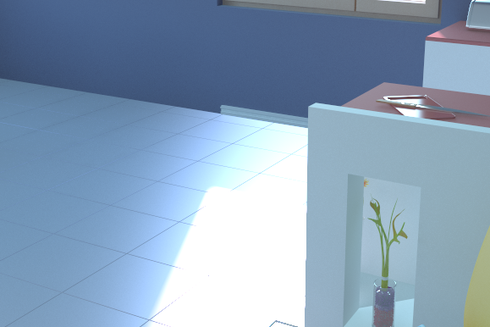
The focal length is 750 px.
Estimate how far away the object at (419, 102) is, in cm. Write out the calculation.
Endpoints: (378, 100), (454, 116)
Physical size ≈ 24.3 cm
Size in the image = √((454 - 378)² + (116 - 100)²) = 78 px
Distance from the camera = focal length × physical size / size in the image = 750 × 24.3 / 78 = 233.7 cm
